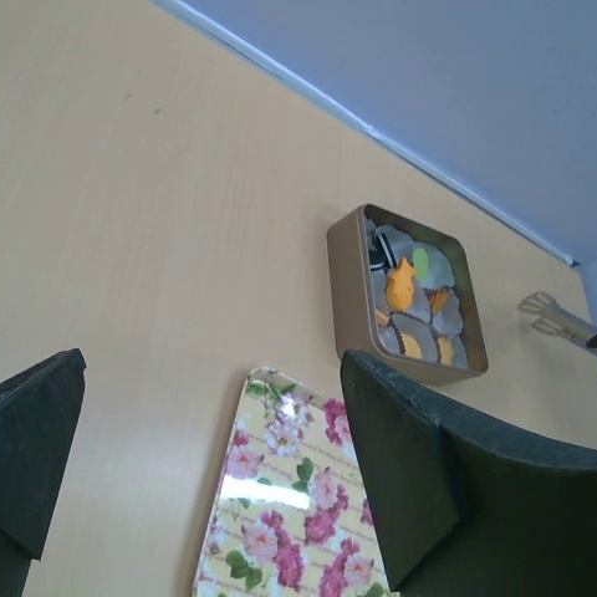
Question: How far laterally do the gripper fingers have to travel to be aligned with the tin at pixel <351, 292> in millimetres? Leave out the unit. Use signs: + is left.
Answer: -137

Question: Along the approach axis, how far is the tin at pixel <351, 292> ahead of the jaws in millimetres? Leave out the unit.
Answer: 259

